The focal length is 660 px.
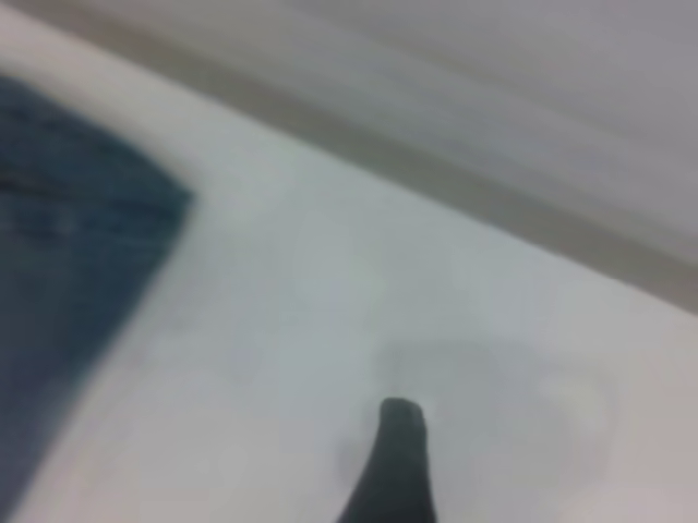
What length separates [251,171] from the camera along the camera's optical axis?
465 millimetres

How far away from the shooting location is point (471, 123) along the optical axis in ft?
1.589

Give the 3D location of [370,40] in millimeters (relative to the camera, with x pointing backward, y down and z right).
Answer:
(-447, -153, 18)

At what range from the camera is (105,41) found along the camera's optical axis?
1.641 feet

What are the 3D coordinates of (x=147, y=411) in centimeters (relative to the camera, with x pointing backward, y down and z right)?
(-42.2, 9.1, -12.3)

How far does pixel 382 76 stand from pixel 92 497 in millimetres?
338

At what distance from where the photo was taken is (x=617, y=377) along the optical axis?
446 mm

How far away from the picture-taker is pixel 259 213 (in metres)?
0.459

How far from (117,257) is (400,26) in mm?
236

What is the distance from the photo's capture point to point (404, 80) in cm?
47.2

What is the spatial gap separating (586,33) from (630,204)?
0.174 meters

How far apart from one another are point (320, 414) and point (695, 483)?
248 millimetres

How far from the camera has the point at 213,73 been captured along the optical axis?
0.513 m

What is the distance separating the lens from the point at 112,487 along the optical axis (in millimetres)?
409

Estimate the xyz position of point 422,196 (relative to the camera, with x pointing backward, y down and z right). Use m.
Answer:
(-0.469, -0.050, 0.056)

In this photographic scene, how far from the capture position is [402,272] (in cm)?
45.5

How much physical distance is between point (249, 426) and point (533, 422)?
7.32 inches

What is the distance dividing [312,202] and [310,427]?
0.503 ft
